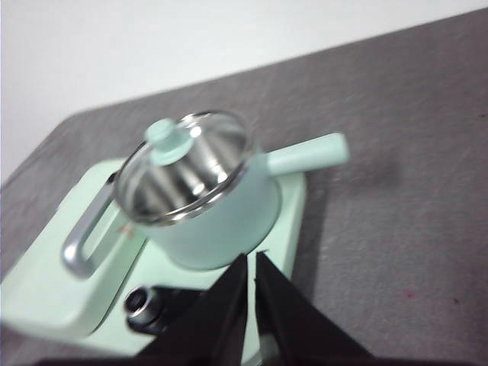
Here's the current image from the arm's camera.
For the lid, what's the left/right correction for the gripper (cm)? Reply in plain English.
Looks like 6.3 cm to the left.
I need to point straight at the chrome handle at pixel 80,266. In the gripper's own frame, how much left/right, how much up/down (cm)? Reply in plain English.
Move 17.7 cm to the left and 14.0 cm down.
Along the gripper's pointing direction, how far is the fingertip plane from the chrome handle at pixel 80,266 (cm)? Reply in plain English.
20.0 cm in the pointing direction.
